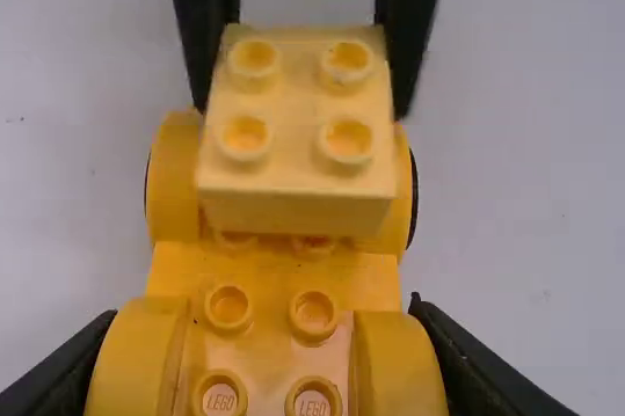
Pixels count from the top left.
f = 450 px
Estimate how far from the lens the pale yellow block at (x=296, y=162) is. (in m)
About 0.074 metres.
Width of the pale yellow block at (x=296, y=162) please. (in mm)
About 32 millimetres.
